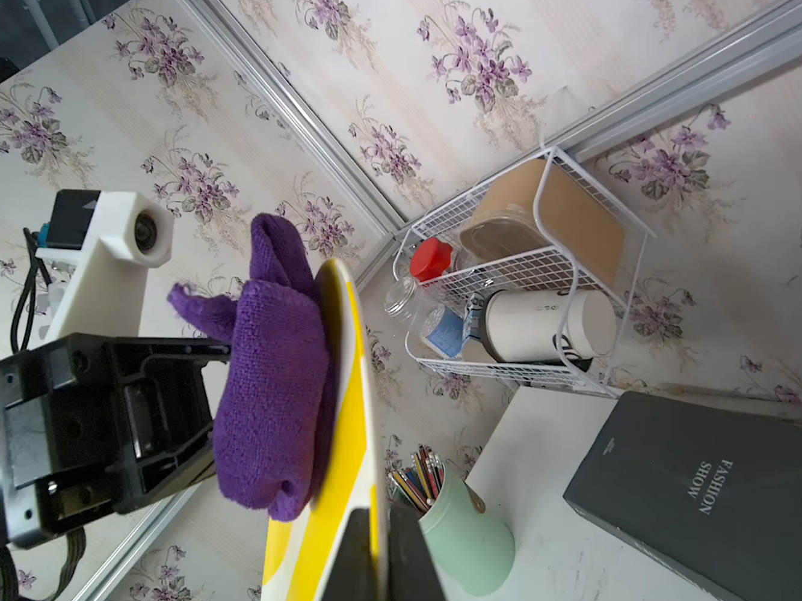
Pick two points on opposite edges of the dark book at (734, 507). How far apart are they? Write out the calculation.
Actual size ≈ 17.7 cm
Edge pixels: (706, 590), (765, 417)
Size in pixels = √((765 − 706)² + (590 − 417)²) = 183 px
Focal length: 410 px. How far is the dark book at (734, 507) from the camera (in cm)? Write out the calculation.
Distance from the camera = focal length × actual size / size in pixels = 410 × 17.7 / 183 = 39.7 cm
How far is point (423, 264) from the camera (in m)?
0.612
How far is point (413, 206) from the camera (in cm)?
72.8
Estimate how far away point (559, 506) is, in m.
0.582
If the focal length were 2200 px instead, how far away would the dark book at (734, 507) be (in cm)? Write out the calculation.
Distance from the camera = focal length × actual size / size in pixels = 2200 × 17.7 / 183 = 212.8 cm
